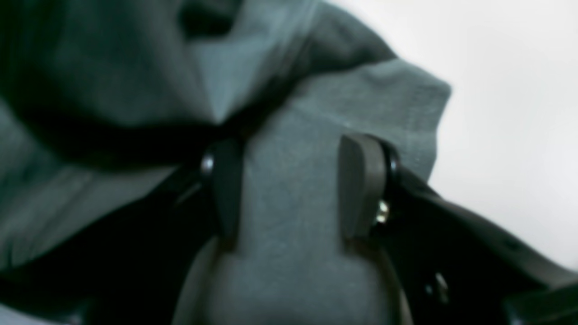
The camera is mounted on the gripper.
From where this photo was taken, how far away is the table near (519, 113), in cm? From the lens, the table near (519, 113) is about 12.2 centimeters away.
camera to pixel (533, 170) distance pls
Answer in cm. The depth at pixel (533, 170) is 12.2 centimeters.
From this vantage point, how far off is pixel (454, 177), in cm? Along the camera's viewing axis, pixel (454, 177) is 12.0 centimeters out.
What depth does the camera see pixel (325, 73) at, in cm? In camera coordinates, pixel (325, 73) has a depth of 11.6 centimeters.
Where along the depth axis is pixel (456, 132), counting from the camera, in cm? The z-distance from the camera to pixel (456, 132) is 12.0 centimeters.
I want to know how far pixel (244, 225) is from the camera. Answer in cm. Pixel (244, 225) appears at a camera distance of 11.0 centimeters.
Tell me the distance between the table near (519, 113) and pixel (325, 73). Answer in cm. Going straight from the table near (519, 113) to pixel (325, 73) covers 10.0 centimeters.
What's the depth to pixel (283, 125), in cm? The distance between the lens and pixel (283, 125) is 11.4 centimeters.
